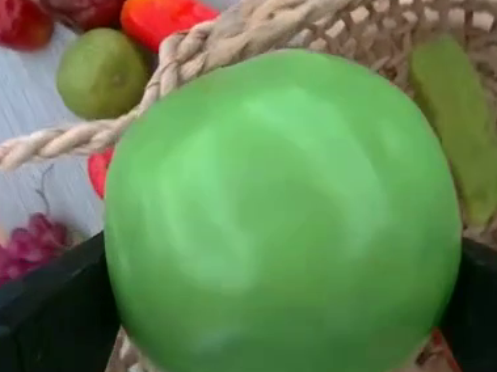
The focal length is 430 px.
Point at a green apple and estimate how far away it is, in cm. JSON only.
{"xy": [283, 223], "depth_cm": 7.7}
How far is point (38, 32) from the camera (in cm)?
42.5
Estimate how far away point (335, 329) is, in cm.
7.8
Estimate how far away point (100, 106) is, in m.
0.358
